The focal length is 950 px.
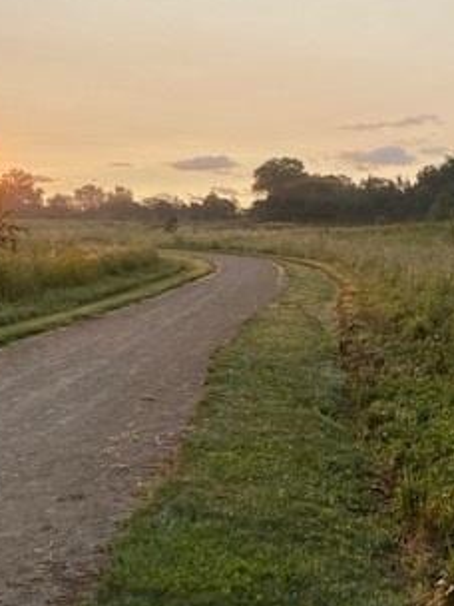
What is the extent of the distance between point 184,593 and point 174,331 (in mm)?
11132

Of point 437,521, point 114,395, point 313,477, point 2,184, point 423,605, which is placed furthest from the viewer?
point 2,184

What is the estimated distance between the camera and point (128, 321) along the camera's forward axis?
56.8 feet

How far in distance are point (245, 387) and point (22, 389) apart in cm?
248

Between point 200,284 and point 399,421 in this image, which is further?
point 200,284

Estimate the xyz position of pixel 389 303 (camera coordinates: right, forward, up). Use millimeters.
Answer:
(2911, 17015, -30)

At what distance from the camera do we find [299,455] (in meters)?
7.54

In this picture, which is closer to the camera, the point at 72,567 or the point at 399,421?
the point at 72,567

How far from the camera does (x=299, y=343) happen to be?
1392cm

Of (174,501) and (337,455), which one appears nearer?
(174,501)

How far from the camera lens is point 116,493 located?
22.0 feet

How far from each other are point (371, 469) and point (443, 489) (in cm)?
125

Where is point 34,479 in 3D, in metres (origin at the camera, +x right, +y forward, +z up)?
(-1.44, 7.01, -1.32)

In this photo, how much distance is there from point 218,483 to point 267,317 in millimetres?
10862

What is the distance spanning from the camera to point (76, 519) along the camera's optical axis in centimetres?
612

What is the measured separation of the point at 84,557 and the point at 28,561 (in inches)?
12.6

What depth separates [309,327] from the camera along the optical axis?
52.6 ft

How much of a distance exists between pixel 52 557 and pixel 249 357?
717cm

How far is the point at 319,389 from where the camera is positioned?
1034 cm

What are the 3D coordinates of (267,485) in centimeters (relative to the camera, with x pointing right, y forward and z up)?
(29, 673, -131)

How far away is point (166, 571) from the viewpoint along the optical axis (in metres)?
5.09

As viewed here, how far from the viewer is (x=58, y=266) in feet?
75.1

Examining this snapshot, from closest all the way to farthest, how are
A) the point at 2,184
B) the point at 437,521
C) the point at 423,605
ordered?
the point at 423,605 → the point at 437,521 → the point at 2,184
